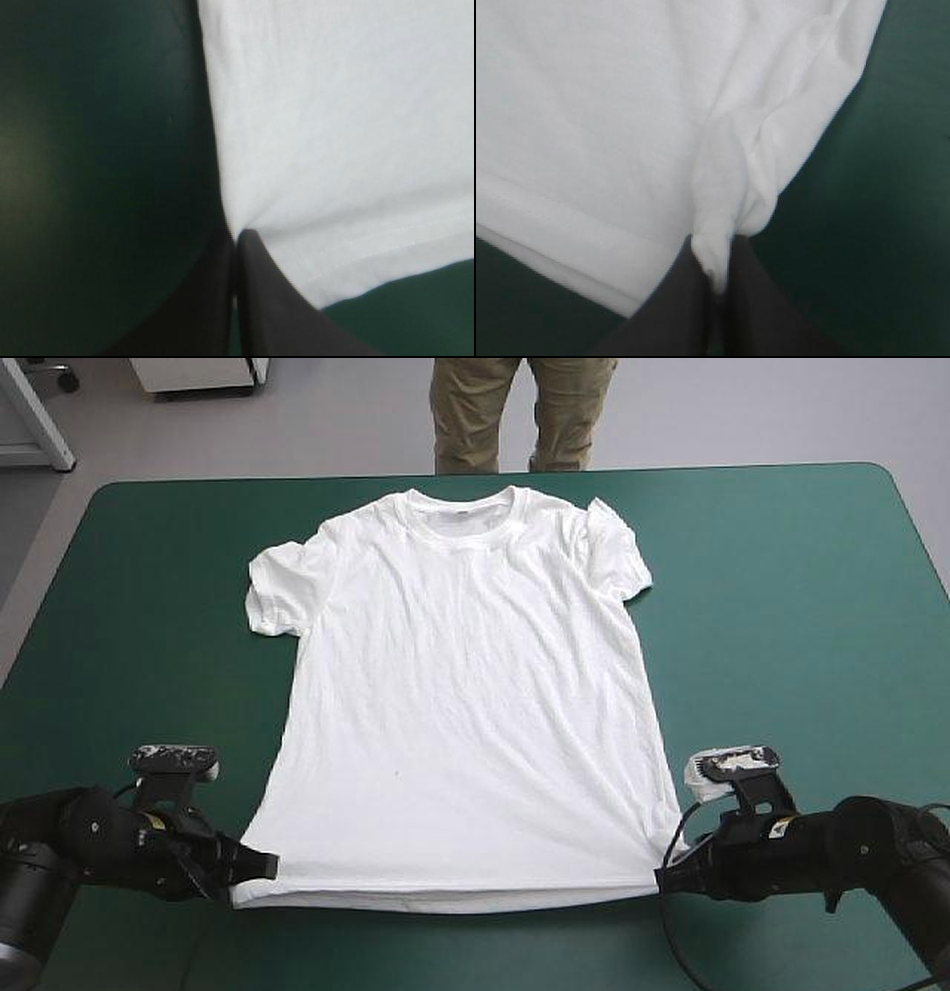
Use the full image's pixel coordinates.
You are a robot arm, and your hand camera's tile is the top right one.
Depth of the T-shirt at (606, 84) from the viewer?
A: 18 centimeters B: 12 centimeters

A

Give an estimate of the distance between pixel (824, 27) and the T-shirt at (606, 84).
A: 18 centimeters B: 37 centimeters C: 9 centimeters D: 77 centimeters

C

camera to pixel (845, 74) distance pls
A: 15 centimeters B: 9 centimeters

A

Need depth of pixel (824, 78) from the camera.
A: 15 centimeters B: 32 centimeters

A

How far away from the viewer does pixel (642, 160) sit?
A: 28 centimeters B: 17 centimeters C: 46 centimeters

B

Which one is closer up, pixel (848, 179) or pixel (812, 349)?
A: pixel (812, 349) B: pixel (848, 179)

A

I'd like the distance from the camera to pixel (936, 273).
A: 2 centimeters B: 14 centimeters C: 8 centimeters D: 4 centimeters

B

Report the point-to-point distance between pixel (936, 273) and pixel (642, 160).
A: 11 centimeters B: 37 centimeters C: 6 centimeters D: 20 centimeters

A

